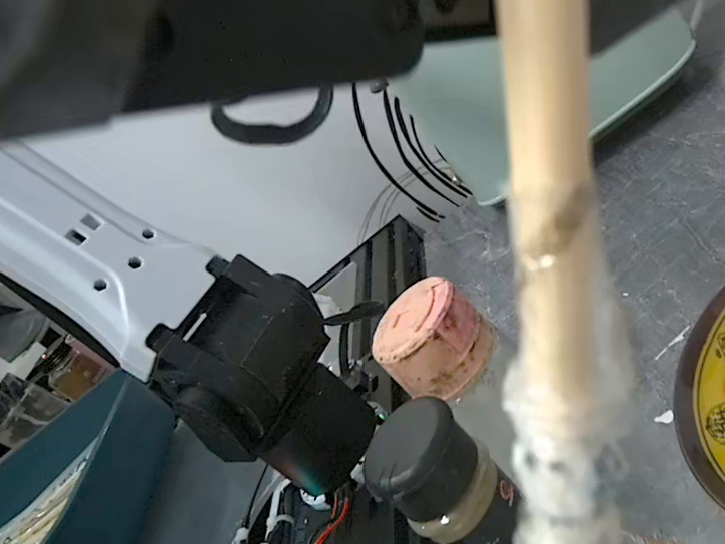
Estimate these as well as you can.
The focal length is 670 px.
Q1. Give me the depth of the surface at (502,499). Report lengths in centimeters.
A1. Somewhere near 28.1 centimeters.

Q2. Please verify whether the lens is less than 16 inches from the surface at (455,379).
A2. Yes.

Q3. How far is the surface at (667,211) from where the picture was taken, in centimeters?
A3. Around 41.2 centimeters.

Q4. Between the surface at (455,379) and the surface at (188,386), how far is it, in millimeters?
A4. ~161 millimeters

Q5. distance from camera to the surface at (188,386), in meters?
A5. Looks like 0.409 meters.

